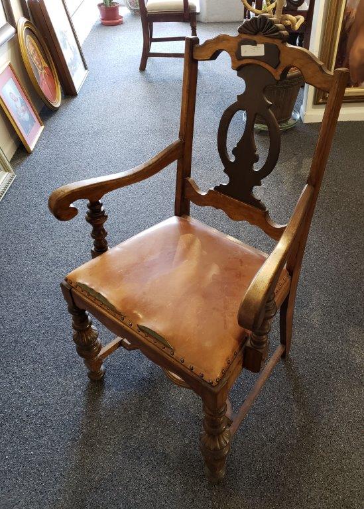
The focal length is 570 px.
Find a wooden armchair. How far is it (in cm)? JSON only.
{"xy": [195, 260], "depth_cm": 159.8}
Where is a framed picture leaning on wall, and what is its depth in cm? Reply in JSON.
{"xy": [39, 63], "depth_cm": 348.5}
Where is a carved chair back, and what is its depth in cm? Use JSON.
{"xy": [257, 74], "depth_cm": 148.1}
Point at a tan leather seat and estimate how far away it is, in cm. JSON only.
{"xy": [180, 290], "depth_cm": 150.6}
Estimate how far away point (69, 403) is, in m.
1.825
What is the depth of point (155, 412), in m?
1.783
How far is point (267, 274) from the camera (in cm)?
125.7
